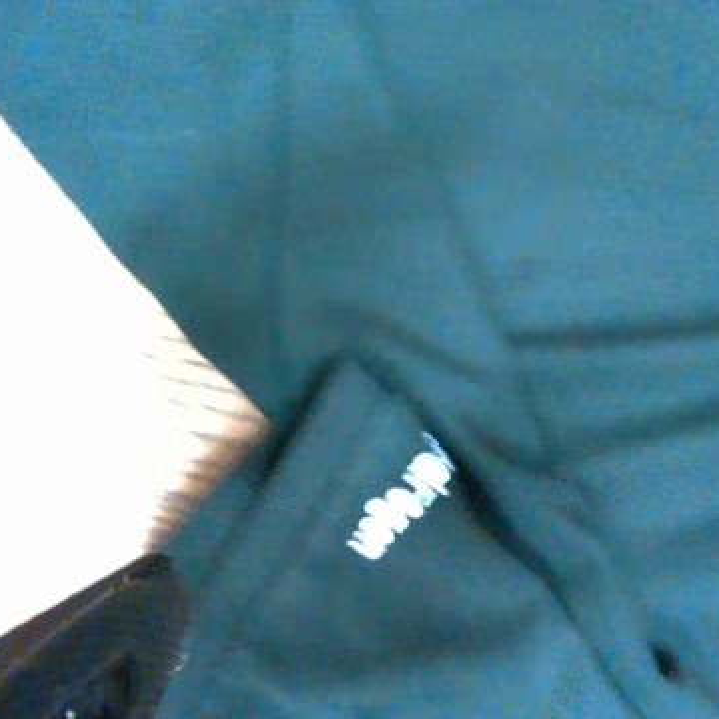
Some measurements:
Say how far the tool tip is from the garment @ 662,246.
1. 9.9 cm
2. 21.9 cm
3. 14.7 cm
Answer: 3
